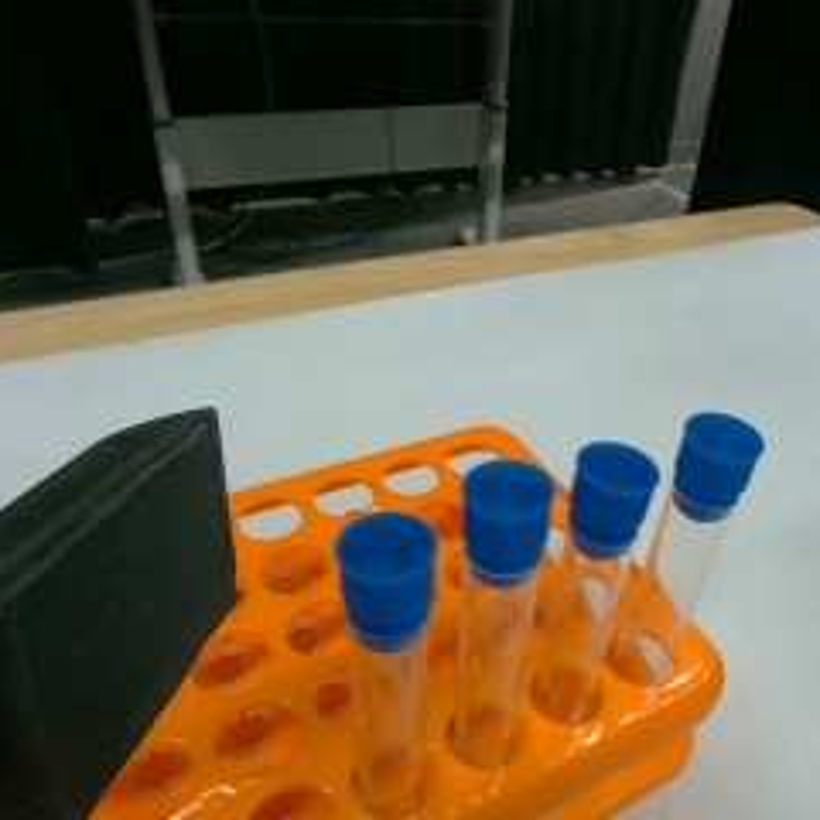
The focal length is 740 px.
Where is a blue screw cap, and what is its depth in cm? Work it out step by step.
Location: (616, 480)
Edges: (583, 550), (628, 447)
Size in pixels = √((628 - 583)² + (550 - 447)²) = 112 px
Physical size ≈ 2.2 cm
Depth = focal length × physical size / size in pixels = 740 × 2.2 / 112 = 14.5 cm
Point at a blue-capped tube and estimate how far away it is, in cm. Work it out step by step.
Location: (722, 449)
Edges: (654, 538), (711, 561)
Size in pixels = √((711 - 654)² + (561 - 538)²) = 61 px
Physical size ≈ 1.3 cm
Depth = focal length × physical size / size in pixels = 740 × 1.3 / 61 = 15.8 cm
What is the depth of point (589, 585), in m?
0.155
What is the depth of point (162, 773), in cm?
15.9
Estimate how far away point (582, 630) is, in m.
0.162
